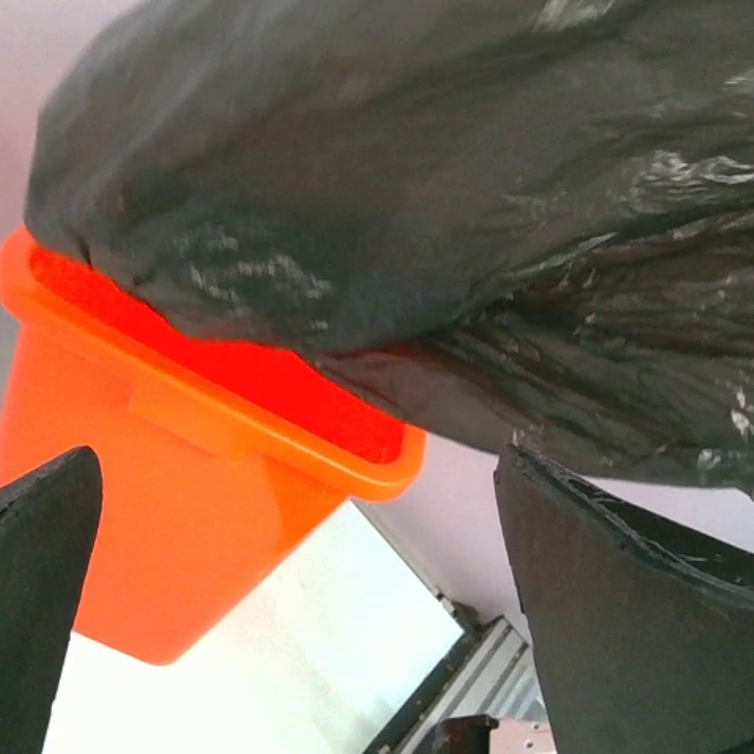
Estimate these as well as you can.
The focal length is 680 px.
Relative to my fingers, the orange trash bin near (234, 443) is on my left.
From where the picture was taken, the orange trash bin is about 41.7 cm away.
